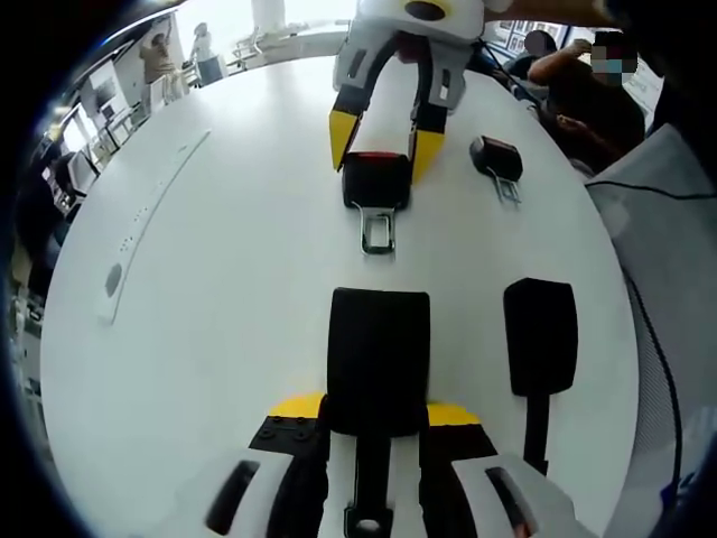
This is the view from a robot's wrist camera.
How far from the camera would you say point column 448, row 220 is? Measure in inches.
about 6.6 inches
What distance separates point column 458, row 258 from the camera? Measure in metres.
about 0.156 metres
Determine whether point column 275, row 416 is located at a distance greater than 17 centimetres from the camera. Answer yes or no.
no
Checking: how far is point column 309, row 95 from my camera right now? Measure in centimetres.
about 25.5 centimetres
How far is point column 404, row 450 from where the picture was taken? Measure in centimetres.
about 10.9 centimetres
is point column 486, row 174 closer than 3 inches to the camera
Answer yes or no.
no
